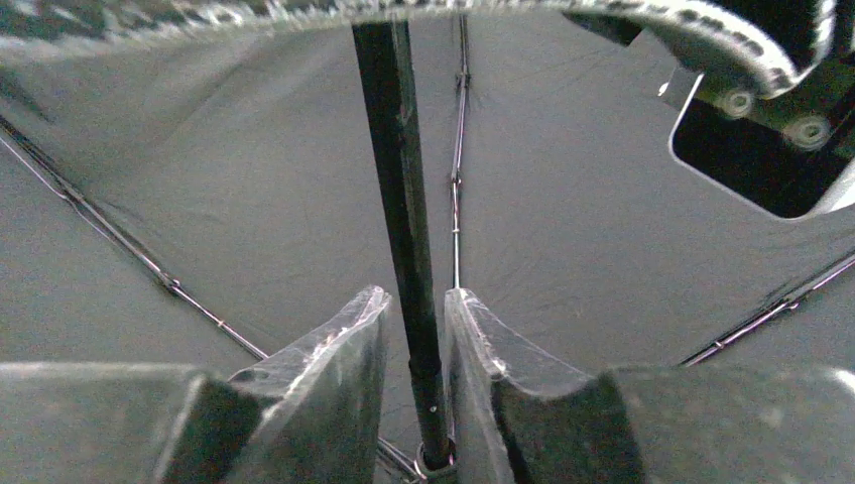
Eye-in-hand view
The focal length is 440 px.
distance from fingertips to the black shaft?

~8.0 cm

